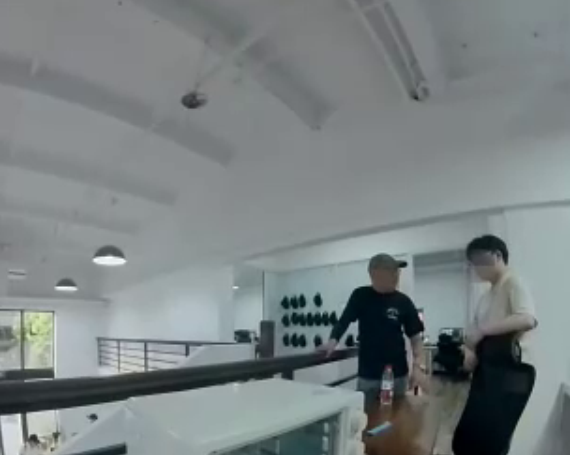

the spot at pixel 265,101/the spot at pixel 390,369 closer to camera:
the spot at pixel 390,369
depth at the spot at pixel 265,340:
3.4 m
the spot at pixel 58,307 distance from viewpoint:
4.6 m
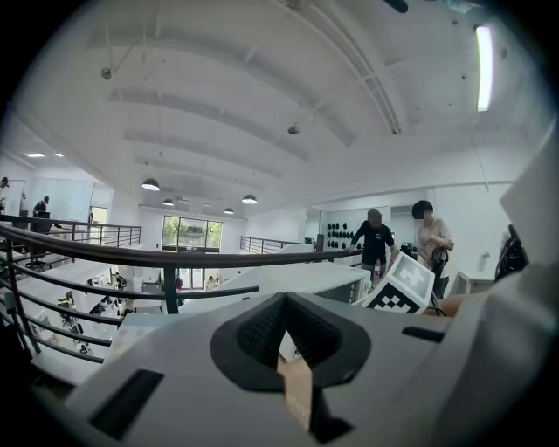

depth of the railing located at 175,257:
0.5 m
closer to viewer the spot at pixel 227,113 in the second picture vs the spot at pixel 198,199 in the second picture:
the spot at pixel 227,113 in the second picture
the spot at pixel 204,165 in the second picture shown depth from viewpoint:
4.2 m
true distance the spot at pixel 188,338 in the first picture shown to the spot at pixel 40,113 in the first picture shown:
3.9 m
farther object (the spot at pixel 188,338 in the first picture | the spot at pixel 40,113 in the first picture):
the spot at pixel 188,338 in the first picture
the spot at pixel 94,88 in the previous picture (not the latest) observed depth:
2.7 m
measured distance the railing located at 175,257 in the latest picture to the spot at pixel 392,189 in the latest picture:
3.1 m
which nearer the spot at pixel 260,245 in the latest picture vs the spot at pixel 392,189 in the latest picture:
the spot at pixel 392,189 in the latest picture
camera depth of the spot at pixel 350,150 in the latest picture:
2.8 m
